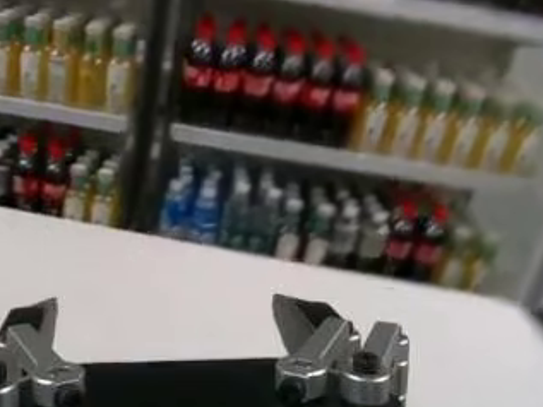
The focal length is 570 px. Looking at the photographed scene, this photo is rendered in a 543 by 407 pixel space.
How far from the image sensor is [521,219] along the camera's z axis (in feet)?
5.234

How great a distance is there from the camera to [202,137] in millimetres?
1352

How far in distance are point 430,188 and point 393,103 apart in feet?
1.197

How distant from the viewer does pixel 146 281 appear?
0.511 meters

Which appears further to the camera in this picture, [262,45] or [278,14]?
[278,14]

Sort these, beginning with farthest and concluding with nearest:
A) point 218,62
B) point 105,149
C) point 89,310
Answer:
point 105,149, point 218,62, point 89,310

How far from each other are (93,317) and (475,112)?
1.188 m

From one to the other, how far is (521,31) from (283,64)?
52.4 cm

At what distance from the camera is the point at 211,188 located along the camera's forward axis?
1456 mm

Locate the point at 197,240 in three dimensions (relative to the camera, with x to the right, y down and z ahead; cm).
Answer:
(-19.3, 9.5, 145.4)

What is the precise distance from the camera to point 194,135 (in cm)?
134.9

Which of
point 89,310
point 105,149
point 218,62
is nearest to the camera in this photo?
point 89,310

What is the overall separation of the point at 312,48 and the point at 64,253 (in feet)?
3.432

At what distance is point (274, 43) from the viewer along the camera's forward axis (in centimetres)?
139.1

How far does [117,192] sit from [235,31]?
0.475 metres

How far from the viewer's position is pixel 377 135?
4.676ft

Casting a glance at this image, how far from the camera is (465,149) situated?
144.7 centimetres

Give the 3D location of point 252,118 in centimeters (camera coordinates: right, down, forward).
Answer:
(-5.1, -20.6, 140.5)

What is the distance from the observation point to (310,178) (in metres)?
1.666

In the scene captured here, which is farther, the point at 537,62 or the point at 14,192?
the point at 537,62

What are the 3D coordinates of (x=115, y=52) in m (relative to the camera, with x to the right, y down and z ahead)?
(-0.370, -0.359, 1.316)

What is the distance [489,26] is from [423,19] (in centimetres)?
14.3

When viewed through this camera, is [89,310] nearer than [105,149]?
Yes
